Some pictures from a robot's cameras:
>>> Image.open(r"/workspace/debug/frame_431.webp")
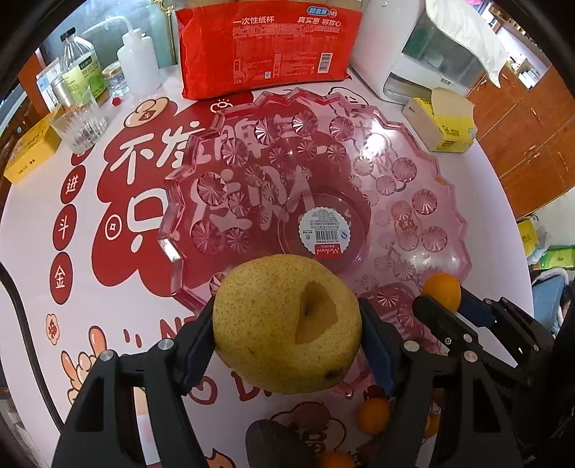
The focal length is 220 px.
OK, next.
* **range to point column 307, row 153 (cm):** 23.0
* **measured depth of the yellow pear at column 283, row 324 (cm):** 7.5
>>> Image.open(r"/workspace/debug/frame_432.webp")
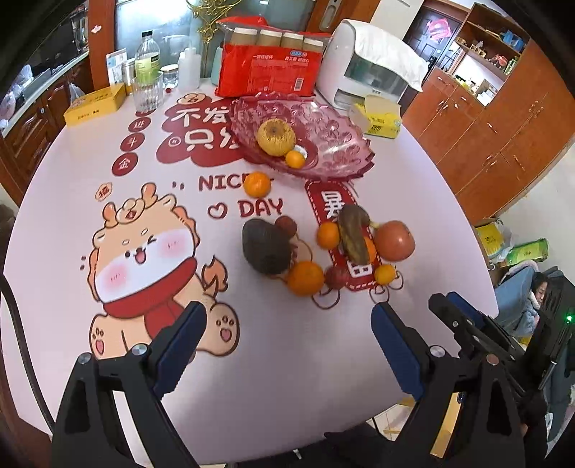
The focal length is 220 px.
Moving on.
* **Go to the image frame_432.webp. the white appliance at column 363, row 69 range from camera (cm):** 44.1
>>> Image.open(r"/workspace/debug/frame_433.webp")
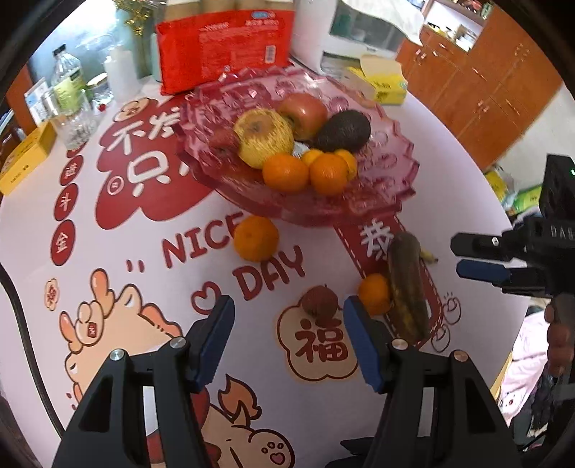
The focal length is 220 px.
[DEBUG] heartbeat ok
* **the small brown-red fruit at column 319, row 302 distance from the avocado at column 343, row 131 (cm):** 18.9
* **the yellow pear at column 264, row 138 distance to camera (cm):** 20.1
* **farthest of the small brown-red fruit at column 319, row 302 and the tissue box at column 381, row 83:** tissue box
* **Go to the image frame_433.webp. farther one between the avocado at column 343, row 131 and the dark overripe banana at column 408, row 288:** avocado
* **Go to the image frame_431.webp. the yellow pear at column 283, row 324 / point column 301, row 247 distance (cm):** 14.0
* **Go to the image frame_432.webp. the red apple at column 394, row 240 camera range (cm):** 31.0
